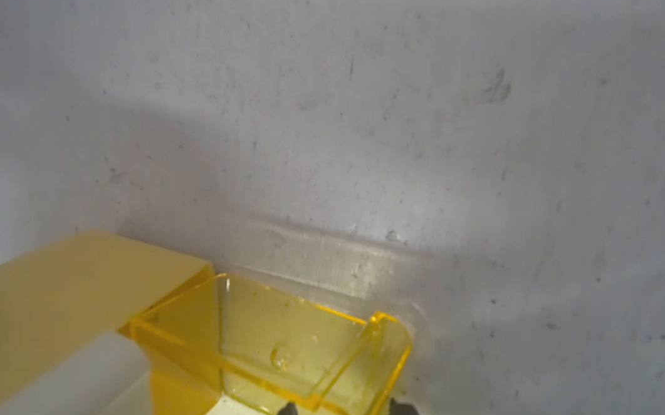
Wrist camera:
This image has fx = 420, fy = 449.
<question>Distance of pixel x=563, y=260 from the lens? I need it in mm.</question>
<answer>Looking through the camera, pixel x=563, y=260 is about 89 millimeters away.</answer>
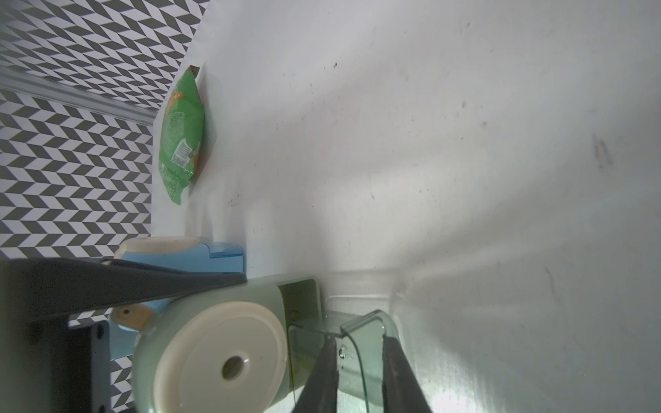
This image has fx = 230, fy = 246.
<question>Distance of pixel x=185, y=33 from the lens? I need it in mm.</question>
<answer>Looking through the camera, pixel x=185, y=33 is about 386 millimeters away.</answer>
